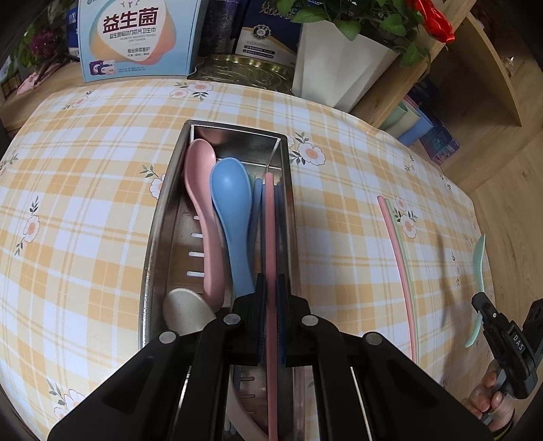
Depth reading at point (356,293)? Answer in mm. Tell me briefly.
Maybe 185 mm.
depth from camera for point (202,135)
Answer in mm. Tell me briefly.
Close to 175 mm.
Depth estimate for point (109,258), please. Answer in mm. Tell me briefly.
Around 130 mm.
Range to point (345,170)? Answer in mm. Answer in a sentence.
That's 261 mm.
